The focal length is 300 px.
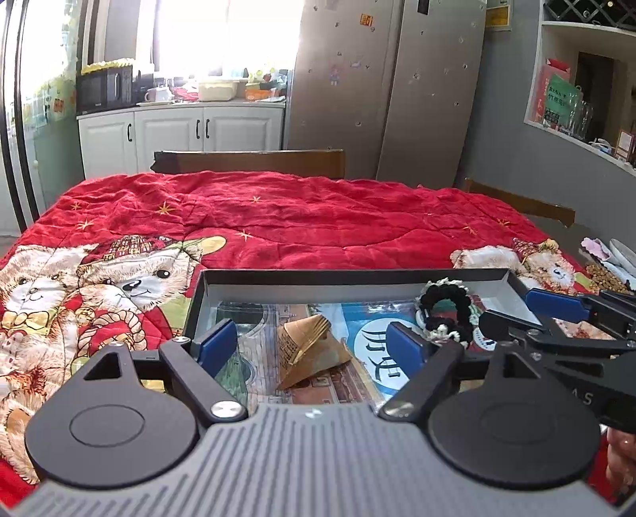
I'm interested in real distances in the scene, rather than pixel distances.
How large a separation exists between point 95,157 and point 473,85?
7.365 ft

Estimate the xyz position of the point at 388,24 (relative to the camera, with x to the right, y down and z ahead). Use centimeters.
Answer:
(32.7, -101.0, 99.4)

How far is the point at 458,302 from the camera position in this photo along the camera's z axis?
0.240m

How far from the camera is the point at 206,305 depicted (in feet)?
0.732

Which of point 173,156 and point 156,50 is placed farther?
point 156,50

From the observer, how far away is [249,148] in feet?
5.195

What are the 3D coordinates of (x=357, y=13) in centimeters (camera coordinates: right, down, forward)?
(18.5, -103.2, 95.7)

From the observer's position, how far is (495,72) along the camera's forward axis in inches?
42.57

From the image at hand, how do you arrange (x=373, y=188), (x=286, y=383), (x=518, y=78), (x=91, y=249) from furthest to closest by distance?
(x=518, y=78), (x=373, y=188), (x=91, y=249), (x=286, y=383)

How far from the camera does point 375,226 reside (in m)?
0.405

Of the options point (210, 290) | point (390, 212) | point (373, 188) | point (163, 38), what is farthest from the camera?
point (163, 38)

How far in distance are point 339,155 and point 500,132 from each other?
101.8 centimetres

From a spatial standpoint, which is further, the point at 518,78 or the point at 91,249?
the point at 518,78

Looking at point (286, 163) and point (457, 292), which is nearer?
point (457, 292)

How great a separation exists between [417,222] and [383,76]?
1033mm

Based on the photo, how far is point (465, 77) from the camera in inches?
45.18

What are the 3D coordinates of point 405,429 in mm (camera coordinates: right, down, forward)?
(19, 37, 52)

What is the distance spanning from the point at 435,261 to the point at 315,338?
0.238 metres

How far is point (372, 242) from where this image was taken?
0.369 m

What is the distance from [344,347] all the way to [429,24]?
1.461 m

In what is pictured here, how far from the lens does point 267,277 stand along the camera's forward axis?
238 mm

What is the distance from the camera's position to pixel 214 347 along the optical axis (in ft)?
0.368

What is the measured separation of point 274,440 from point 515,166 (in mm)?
1431
